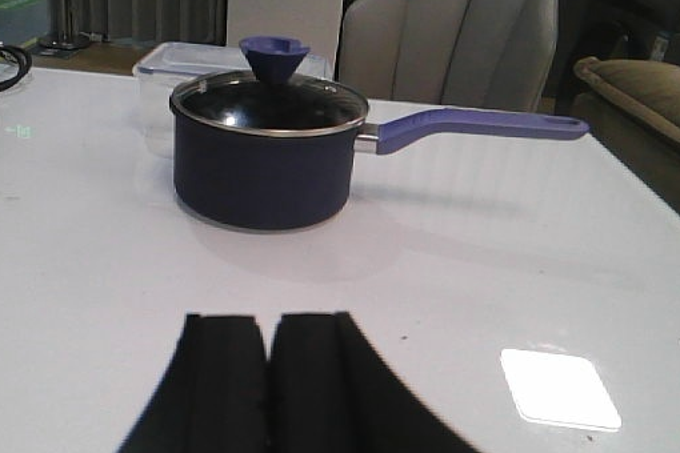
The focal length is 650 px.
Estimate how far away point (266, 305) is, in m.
0.452
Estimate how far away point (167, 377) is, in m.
0.096
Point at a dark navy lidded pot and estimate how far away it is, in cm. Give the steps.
Pixel: (267, 155)
Opposite edges: (175, 133), (586, 133)
Apparent span = 586 - 175 = 411 px
Real span ≈ 33.3 cm
Distance from the camera = focal length * real span / apparent span = 650 * 33.3 / 411 = 52.7 cm
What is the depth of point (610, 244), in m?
0.573
